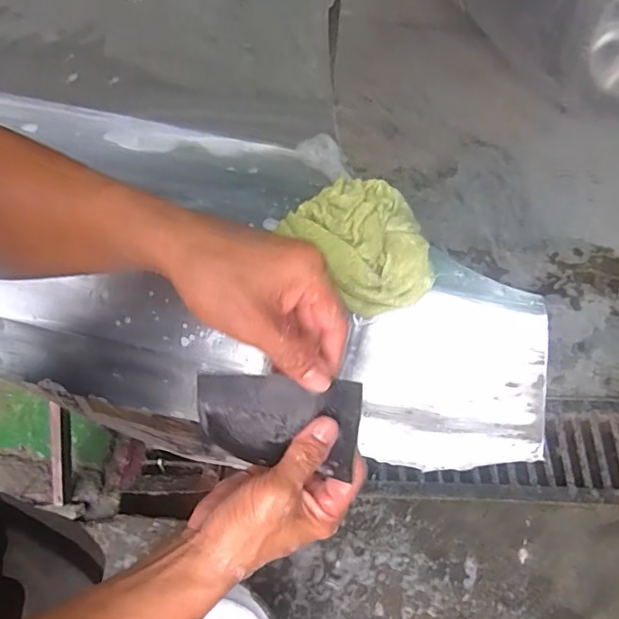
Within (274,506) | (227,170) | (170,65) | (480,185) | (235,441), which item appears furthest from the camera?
(480,185)

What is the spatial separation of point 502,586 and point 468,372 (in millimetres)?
986

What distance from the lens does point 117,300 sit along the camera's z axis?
495 millimetres

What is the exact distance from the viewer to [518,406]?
0.45m

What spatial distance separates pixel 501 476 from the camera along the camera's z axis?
133.7 centimetres

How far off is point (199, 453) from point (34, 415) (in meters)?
1.04

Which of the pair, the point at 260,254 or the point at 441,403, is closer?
the point at 260,254

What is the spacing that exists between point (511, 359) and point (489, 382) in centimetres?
2.5

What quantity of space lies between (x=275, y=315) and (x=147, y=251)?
0.09 metres

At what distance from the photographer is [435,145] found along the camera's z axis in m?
2.24

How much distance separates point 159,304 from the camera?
0.49 meters

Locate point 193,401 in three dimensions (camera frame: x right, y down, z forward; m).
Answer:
(-0.111, 0.093, 0.496)

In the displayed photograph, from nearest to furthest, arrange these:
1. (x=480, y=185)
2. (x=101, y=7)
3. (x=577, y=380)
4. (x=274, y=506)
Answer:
(x=274, y=506) < (x=101, y=7) < (x=577, y=380) < (x=480, y=185)

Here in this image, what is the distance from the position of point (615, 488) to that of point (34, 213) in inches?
58.42

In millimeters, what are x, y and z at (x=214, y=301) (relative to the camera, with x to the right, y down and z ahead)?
(-58, 0, 327)

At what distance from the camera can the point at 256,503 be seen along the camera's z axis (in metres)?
0.32

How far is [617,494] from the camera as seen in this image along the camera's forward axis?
131.8cm

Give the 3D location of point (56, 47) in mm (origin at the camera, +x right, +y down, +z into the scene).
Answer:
(-300, -291, 698)

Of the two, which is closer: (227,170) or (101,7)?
(227,170)

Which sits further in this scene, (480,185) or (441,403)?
(480,185)

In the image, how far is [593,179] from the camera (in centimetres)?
207.6

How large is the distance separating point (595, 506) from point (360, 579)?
629mm

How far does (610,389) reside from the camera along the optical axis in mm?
1537
